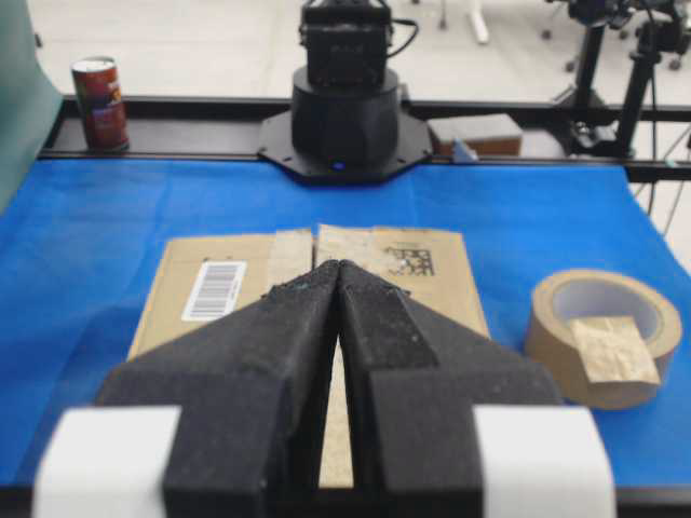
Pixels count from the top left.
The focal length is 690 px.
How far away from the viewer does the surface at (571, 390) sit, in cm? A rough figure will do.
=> The surface at (571, 390) sits about 49 cm away.
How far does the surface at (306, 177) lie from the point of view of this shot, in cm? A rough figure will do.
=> The surface at (306, 177) sits about 77 cm away.
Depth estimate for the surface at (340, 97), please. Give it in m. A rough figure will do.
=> Close to 0.76 m.
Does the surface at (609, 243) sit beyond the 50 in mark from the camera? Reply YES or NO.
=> NO.
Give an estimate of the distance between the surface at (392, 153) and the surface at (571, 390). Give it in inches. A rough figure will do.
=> It's about 16 in.
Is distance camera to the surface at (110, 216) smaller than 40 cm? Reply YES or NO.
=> NO.
